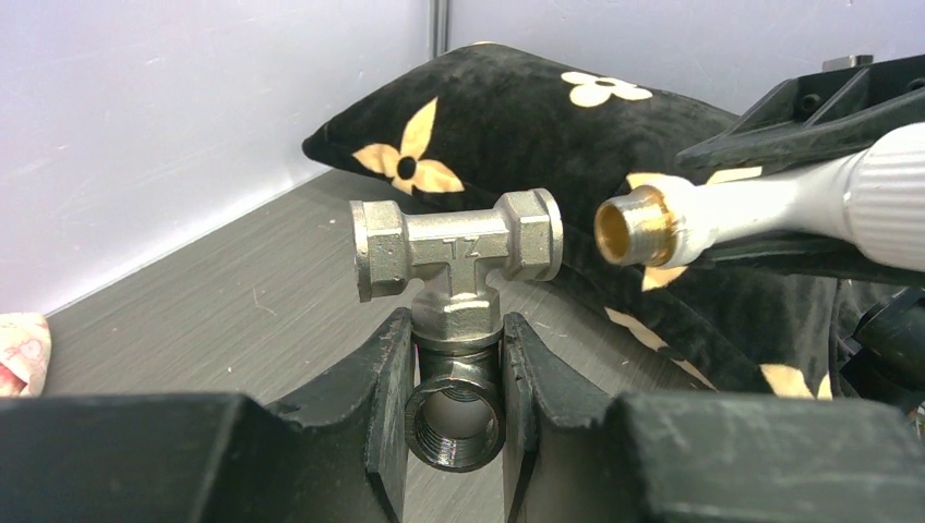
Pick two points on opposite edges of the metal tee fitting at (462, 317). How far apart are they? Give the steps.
Actual size ≈ 6.9 cm
Edges: (456, 212), (473, 469)
Size in pixels = sqrt((473 - 456)^2 + (469 - 212)^2) = 258 px
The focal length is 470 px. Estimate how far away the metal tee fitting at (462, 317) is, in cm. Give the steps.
Distance = focal length * actual size / size in pixels = 470 * 6.9 / 258 = 12.6 cm
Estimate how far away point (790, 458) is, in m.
0.032
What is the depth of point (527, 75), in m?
0.577
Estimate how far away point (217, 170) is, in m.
0.626
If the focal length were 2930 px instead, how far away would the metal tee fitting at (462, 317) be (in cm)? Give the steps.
Distance = focal length * actual size / size in pixels = 2930 * 6.9 / 258 = 78.4 cm
